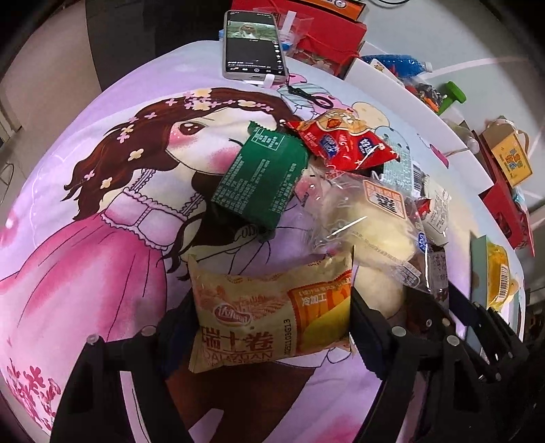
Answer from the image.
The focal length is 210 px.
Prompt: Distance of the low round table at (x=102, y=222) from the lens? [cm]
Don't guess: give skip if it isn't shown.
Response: skip

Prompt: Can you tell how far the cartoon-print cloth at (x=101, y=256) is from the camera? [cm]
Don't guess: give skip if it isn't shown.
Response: 10.4 cm

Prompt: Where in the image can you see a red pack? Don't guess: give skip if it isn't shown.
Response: (x=340, y=142)

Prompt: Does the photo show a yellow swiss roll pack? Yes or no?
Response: yes

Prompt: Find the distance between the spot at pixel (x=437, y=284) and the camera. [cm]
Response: 12.9 cm

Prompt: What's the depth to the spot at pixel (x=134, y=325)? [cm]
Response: 9.9 cm

